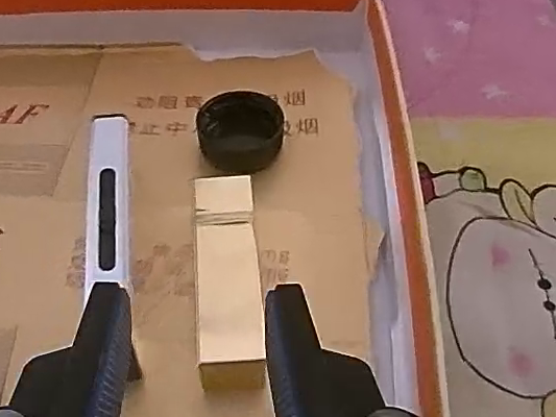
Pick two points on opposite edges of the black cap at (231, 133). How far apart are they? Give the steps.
Actual size ≈ 3.0 cm
Edge pixels: (196, 133), (285, 133)
Apparent size = 285 − 196 = 89 px
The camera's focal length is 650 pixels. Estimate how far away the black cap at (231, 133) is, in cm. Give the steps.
Depth = focal length × actual size ÷ apparent size = 650 × 3.0 ÷ 89 = 21.9 cm
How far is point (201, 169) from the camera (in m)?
0.218
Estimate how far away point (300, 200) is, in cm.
20.6
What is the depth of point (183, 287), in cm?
18.7
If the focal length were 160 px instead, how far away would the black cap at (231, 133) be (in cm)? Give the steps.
Depth = focal length × actual size ÷ apparent size = 160 × 3.0 ÷ 89 = 5.4 cm
